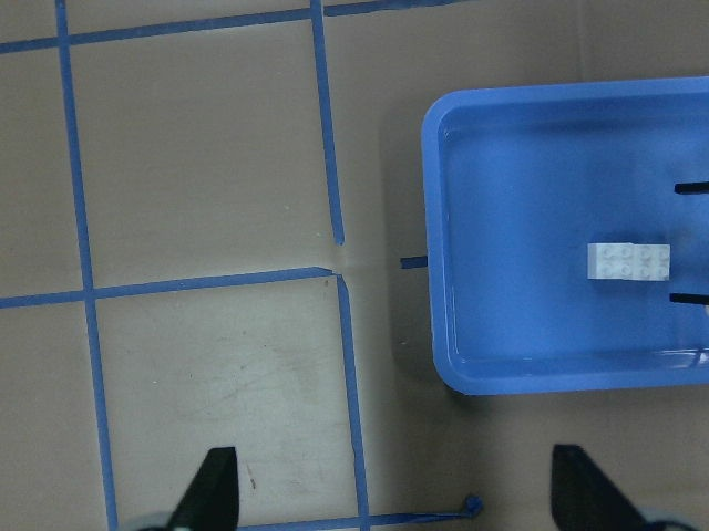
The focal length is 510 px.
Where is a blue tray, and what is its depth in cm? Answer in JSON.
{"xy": [540, 172], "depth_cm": 47.3}
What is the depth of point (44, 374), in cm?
49.1
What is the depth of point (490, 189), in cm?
47.4
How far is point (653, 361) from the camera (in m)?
0.462
